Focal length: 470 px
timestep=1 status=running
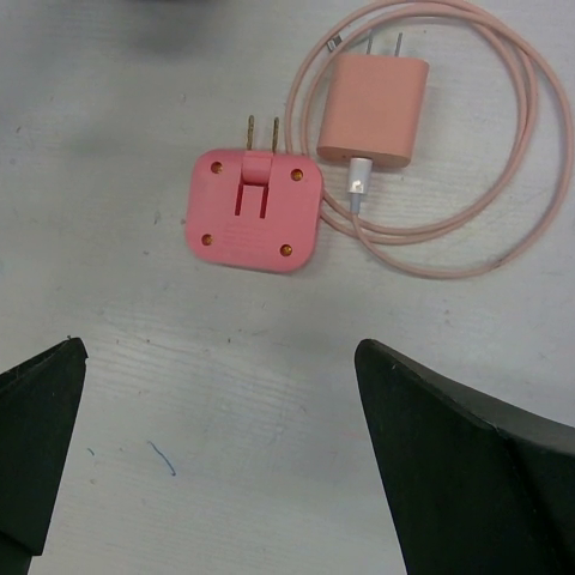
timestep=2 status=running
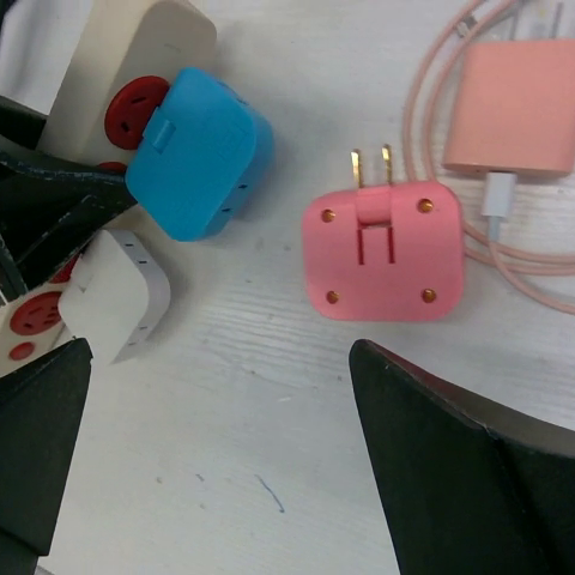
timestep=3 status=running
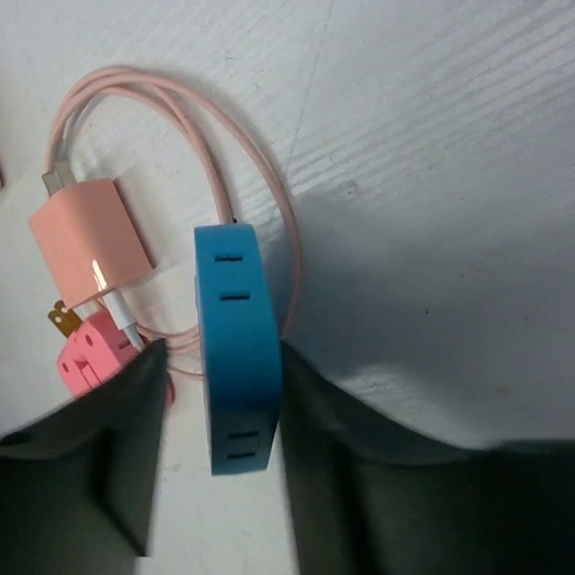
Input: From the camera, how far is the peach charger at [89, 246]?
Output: Roughly 17.8 centimeters from the viewpoint.
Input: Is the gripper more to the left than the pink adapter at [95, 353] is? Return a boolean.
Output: false
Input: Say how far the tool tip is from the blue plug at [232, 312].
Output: Looks like 4.5 centimeters.
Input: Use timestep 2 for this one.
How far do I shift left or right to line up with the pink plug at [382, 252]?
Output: Roughly 6.7 centimeters to the right for the pink plug at [382, 252].
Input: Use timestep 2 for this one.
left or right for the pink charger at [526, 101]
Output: It's right for the pink charger at [526, 101].
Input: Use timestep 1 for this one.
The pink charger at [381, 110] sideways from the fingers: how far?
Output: Probably 7.0 centimeters to the right.
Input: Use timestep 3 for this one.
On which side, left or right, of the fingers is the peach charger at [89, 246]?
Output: For the peach charger at [89, 246], it's left.
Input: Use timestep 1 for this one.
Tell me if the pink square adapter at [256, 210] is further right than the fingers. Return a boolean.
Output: true
